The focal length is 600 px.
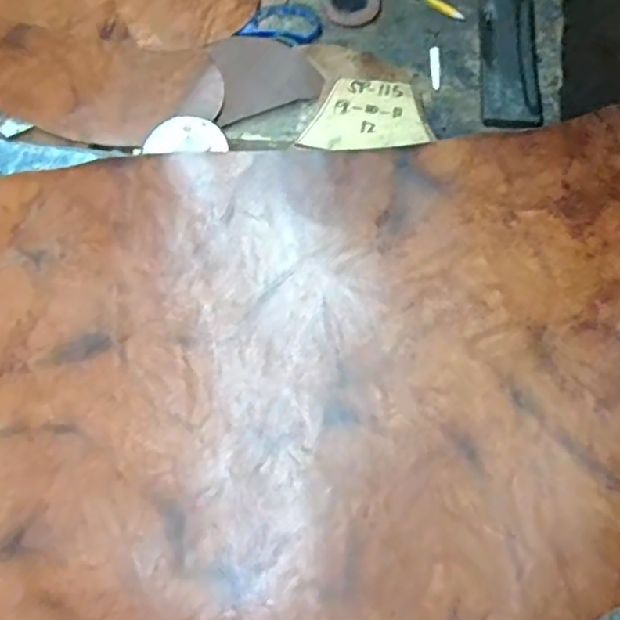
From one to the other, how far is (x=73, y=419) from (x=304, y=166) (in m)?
0.277

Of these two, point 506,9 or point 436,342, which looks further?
point 506,9

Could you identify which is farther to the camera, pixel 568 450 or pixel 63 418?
pixel 63 418

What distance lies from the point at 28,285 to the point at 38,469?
149 millimetres

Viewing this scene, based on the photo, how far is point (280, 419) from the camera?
1.592ft

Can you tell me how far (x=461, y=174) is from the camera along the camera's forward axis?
19.62 inches

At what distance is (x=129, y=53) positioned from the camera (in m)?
0.565

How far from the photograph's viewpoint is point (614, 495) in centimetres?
43.8

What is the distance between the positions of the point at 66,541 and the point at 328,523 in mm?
198

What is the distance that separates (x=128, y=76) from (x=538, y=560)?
0.537m

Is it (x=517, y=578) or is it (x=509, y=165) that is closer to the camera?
(x=517, y=578)

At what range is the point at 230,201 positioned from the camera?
0.506m

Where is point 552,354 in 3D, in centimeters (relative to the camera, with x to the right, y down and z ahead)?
(19.4, 3.5, 46.9)

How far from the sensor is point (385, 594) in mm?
454

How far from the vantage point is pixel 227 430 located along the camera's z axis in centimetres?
48.8

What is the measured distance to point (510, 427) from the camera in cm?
46.6

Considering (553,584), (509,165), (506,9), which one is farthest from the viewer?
(506,9)

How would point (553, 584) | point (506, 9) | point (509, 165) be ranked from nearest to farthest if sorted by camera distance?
point (553, 584) → point (509, 165) → point (506, 9)

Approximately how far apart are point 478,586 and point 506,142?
0.354 m

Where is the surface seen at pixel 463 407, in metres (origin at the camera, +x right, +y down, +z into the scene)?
(0.123, 0.076, 0.475)

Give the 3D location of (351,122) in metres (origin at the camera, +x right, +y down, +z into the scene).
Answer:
(0.039, -0.174, 0.544)

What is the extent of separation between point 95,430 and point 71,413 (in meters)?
0.025

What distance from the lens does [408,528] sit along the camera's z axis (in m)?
0.461
